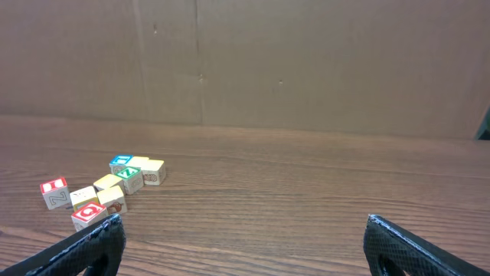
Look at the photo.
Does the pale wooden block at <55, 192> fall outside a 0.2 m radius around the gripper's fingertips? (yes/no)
yes
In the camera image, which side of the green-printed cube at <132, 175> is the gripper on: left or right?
right
